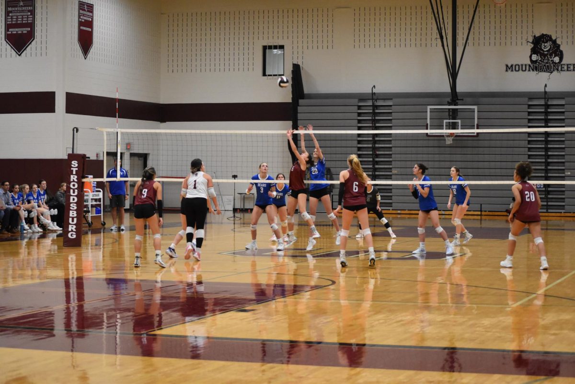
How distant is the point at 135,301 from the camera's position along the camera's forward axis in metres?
8.04

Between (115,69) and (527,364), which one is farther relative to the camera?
(115,69)

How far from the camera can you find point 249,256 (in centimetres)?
1281

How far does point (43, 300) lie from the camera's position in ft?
26.8

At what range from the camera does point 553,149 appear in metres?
25.2

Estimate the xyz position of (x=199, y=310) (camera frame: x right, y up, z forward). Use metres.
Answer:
(-0.95, -1.28, 7.46)

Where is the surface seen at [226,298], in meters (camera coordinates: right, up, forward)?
(-0.73, -1.27, 8.25)

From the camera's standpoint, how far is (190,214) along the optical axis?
1173cm

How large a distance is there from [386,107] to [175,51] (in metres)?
8.98

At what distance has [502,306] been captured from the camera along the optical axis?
7.80 m

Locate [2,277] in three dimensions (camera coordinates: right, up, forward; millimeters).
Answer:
(-4168, -1248, 10117)

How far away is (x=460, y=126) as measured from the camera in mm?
24750

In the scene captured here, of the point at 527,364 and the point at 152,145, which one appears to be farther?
the point at 152,145

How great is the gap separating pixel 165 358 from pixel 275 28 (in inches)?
925

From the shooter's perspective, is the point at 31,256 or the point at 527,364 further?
the point at 31,256

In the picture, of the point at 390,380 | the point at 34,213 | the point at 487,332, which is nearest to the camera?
the point at 390,380

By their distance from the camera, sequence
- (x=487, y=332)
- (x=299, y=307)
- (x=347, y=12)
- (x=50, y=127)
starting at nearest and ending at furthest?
1. (x=487, y=332)
2. (x=299, y=307)
3. (x=50, y=127)
4. (x=347, y=12)

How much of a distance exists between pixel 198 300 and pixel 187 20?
21896mm

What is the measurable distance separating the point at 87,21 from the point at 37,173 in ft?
18.3

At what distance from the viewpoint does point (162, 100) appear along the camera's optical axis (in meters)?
28.5

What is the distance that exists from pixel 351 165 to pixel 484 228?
32.3ft

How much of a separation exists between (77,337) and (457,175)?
10.2 meters

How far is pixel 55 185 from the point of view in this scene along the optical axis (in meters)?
22.7
